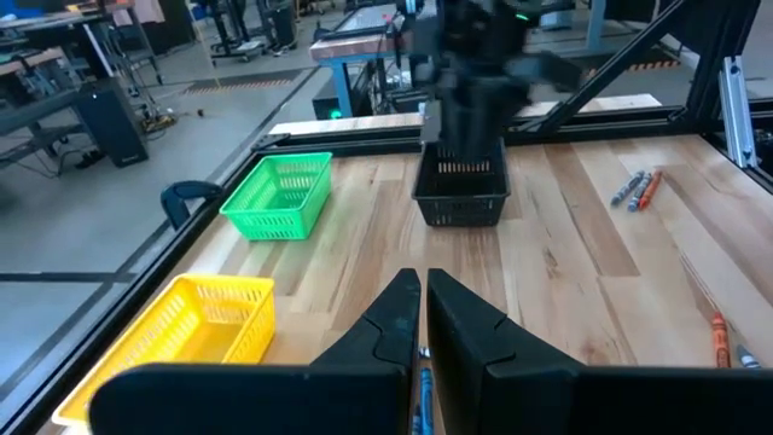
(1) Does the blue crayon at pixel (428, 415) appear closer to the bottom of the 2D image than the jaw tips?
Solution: yes
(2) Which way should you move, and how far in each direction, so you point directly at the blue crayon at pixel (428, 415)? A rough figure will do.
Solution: 2 centimeters right; 19 centimeters down
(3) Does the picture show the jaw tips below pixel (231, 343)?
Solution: no
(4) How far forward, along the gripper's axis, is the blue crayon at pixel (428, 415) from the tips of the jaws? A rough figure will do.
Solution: 13 centimeters
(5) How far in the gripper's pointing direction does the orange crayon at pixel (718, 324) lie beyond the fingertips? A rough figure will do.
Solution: 18 centimeters
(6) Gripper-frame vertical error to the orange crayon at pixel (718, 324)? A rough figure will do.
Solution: 14 centimeters down
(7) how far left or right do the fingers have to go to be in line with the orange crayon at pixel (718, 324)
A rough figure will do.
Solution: 27 centimeters right
